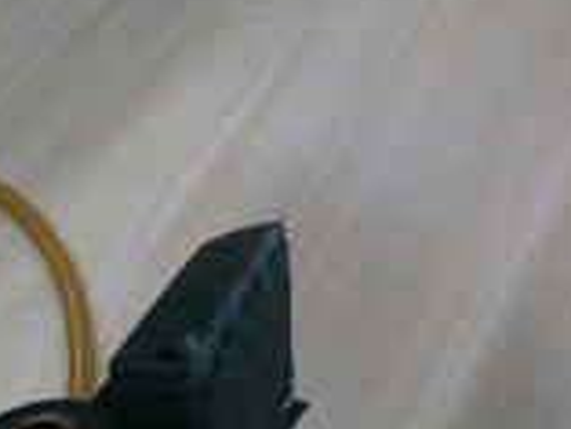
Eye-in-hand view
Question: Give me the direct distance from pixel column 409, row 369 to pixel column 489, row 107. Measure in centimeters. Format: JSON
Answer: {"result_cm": 7.9}

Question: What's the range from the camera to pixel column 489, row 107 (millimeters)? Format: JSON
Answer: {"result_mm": 211}

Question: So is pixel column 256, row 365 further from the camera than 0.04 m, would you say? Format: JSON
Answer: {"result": true}

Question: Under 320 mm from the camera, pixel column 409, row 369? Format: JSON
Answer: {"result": true}

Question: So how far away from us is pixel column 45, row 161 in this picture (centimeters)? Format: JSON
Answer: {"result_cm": 22.3}

